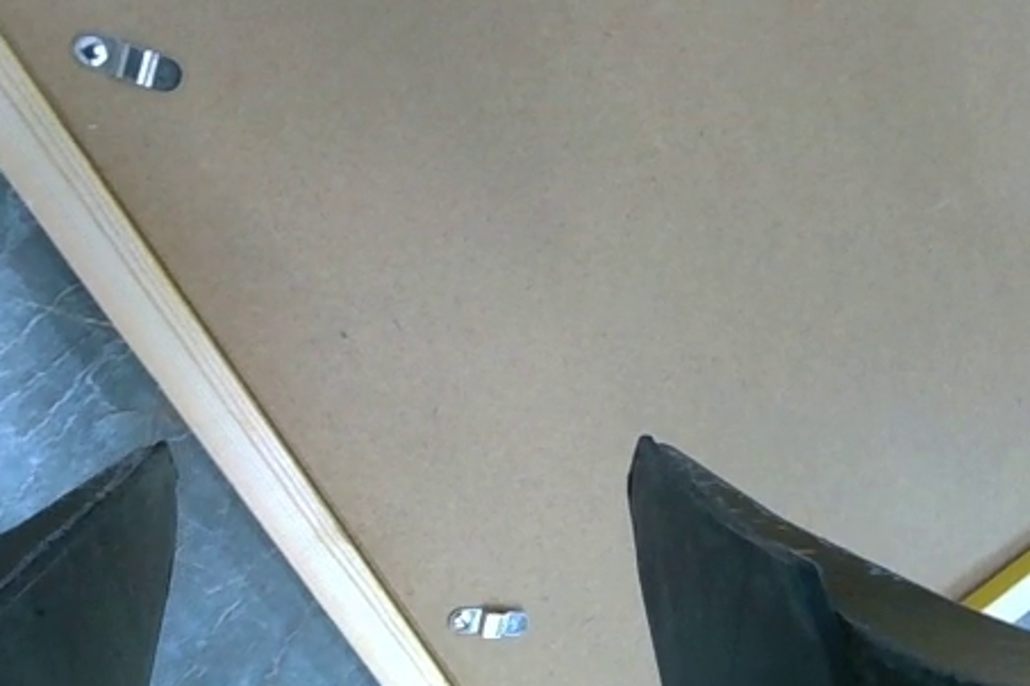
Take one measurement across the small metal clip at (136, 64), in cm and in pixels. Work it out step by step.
True span ≈ 2.4 cm
Edge pixels: (73, 46), (180, 78)
Span in pixels = √((180 − 73)² + (78 − 46)²) = 112 px
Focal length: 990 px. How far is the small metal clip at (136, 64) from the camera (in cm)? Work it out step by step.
Depth = focal length × true span ÷ span in pixels = 990 × 2.4 ÷ 112 = 21.2 cm
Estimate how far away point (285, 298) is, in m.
0.242
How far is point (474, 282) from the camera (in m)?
0.254
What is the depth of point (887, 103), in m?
0.276
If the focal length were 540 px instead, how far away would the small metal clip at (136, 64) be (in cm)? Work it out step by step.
Depth = focal length × true span ÷ span in pixels = 540 × 2.4 ÷ 112 = 11.6 cm
